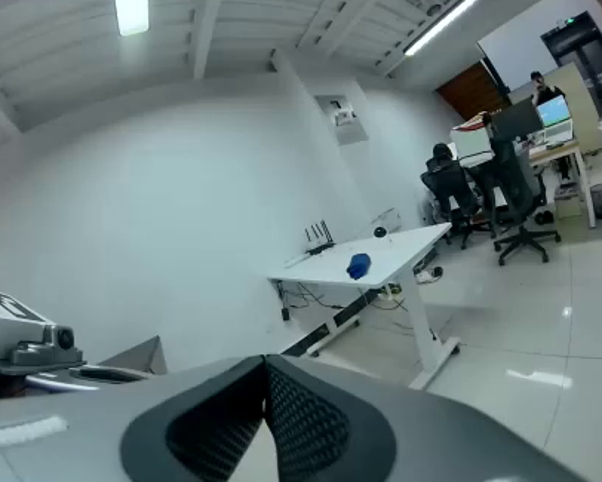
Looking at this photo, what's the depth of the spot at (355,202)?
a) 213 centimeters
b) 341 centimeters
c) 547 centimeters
a)
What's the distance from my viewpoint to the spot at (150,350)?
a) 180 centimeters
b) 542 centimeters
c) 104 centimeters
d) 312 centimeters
c)
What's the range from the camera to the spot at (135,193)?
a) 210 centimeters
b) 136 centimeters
b)
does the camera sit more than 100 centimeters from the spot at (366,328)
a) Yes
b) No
a)
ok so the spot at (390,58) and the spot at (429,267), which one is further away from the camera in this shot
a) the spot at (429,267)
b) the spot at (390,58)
b)
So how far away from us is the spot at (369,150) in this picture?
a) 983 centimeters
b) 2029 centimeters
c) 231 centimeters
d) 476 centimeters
c)
